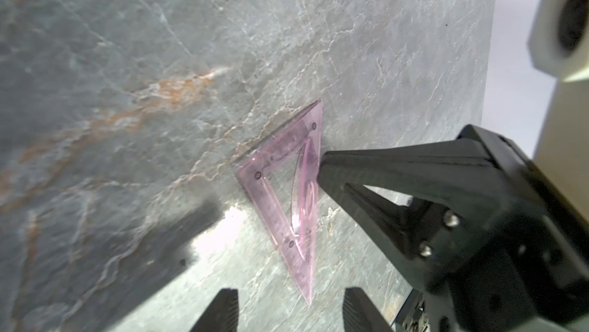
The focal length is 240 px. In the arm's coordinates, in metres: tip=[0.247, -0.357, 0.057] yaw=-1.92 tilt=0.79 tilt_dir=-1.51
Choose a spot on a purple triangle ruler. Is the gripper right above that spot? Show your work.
Purple triangle ruler: pixel (296, 140)
Going straight down, the gripper lands at: (236, 260)
Offset right in the image ≈ 0.040 m
Offset up in the image ≈ 0.055 m
Image right, in the arm's axes = (cos(yaw), sin(yaw)) = (cos(-1.92), sin(-1.92)) = (-0.342, -0.940)
Image up, in the arm's axes = (-sin(yaw), cos(yaw)) = (0.940, -0.342)
Move = offset right * image right + offset up * image up = 0.040 * (-0.342, -0.940) + 0.055 * (0.940, -0.342) = (0.038, -0.056) m
New position = tip + move = (0.247, -0.357) + (0.038, -0.056) = (0.285, -0.413) m
Length of the move = sqrt(0.038^2 + (-0.056)^2) = 0.068 m
Lined up (within 0.02 m)? 0.068 >= 0.02, so no
